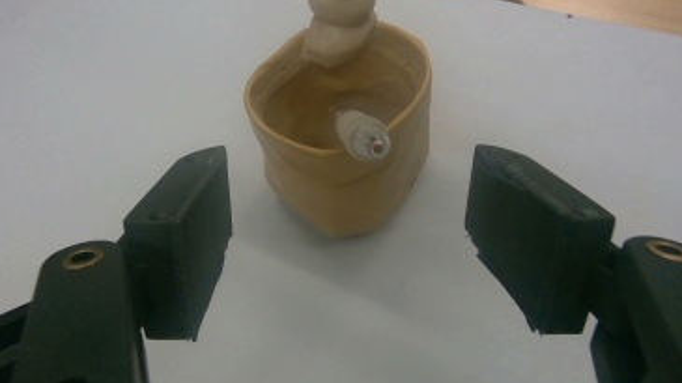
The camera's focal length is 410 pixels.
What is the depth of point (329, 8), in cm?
16.2
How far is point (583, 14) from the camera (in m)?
0.32
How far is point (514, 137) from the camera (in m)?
0.23
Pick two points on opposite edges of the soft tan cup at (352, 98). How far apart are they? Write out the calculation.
Physical size: about 9.4 cm
Opposite edges: (286, 205), (397, 28)
Size in pixels = sqrt((397 - 286)^2 + (205 - 28)^2) = 209 px
